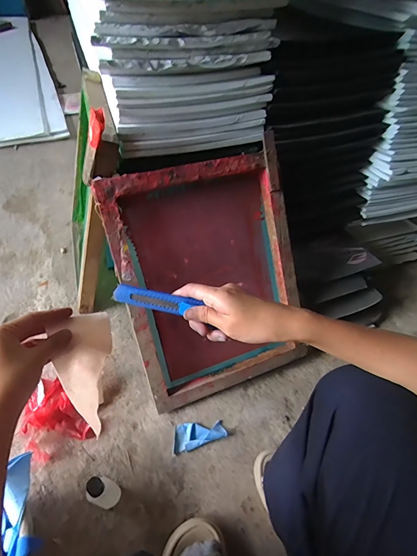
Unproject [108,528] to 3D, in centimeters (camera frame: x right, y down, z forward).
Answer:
(-17.1, 42.5, 54.6)

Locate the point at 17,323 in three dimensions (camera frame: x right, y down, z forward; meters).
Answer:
(-0.179, 0.042, 0.301)

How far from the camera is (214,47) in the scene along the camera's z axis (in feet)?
1.750

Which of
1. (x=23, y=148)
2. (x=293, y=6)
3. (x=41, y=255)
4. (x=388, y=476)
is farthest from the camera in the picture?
(x=23, y=148)

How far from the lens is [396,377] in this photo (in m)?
0.319

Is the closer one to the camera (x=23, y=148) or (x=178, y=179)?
(x=178, y=179)

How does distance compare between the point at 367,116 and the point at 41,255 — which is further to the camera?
the point at 41,255

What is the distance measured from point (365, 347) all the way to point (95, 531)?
0.549m

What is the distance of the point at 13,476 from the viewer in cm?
45.7

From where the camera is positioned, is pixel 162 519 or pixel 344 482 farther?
pixel 162 519

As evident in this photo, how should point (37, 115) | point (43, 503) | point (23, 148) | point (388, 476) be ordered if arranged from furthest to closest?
point (37, 115) → point (23, 148) → point (43, 503) → point (388, 476)

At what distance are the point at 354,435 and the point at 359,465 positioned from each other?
0.028 meters

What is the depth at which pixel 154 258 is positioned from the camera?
63.2cm

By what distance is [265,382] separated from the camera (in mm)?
737

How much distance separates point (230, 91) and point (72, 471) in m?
0.759

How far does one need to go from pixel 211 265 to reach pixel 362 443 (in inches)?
16.75

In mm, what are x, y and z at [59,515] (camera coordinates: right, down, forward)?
(-256, 409, 554)

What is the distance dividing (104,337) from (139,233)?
296 mm

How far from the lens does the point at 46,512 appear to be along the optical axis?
0.554 metres

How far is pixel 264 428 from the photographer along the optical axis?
670 millimetres

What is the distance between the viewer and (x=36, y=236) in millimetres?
1007

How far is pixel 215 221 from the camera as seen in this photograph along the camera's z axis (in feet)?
2.169

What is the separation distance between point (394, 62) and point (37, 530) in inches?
44.03
